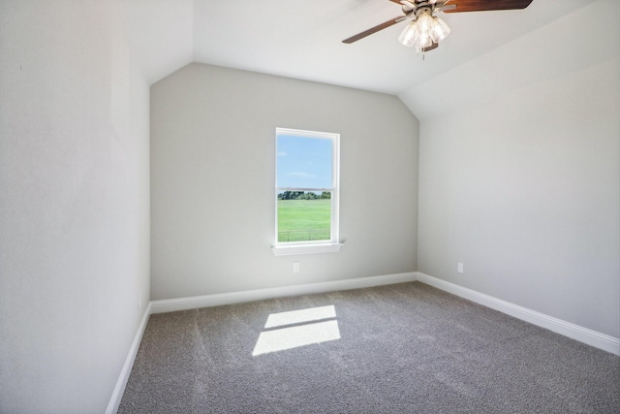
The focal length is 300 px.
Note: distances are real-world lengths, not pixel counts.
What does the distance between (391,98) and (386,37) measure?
5.30 feet

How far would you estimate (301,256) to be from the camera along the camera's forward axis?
3764 mm

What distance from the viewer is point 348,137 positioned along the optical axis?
13.0 feet

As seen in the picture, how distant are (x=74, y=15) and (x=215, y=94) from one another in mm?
2186

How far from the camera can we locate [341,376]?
210 cm

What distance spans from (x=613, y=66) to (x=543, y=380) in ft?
8.14

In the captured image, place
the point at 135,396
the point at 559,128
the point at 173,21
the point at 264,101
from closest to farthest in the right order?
the point at 135,396, the point at 173,21, the point at 559,128, the point at 264,101

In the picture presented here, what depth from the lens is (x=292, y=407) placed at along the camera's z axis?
1.79 meters

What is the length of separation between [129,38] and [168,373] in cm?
234

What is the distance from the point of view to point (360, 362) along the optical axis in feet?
7.48

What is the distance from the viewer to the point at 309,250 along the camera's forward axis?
378cm

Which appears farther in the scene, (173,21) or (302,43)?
(302,43)

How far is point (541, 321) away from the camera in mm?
2898

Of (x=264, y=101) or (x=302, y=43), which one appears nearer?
(x=302, y=43)

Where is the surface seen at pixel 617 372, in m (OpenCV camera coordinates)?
(2.20, 1.18, 2.14)

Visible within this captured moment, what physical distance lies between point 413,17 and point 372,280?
3153mm

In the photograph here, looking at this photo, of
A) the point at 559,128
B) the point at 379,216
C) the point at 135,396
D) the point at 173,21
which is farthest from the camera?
the point at 379,216

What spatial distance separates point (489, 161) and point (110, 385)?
12.8 feet

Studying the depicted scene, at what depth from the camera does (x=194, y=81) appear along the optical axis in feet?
10.6

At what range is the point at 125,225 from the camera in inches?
80.4

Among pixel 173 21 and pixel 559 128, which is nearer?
pixel 173 21

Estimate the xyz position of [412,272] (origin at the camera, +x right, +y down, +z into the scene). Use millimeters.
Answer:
(1512, 975, 4434)

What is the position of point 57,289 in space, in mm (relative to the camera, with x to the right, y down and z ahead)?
(-864, 282, 1026)
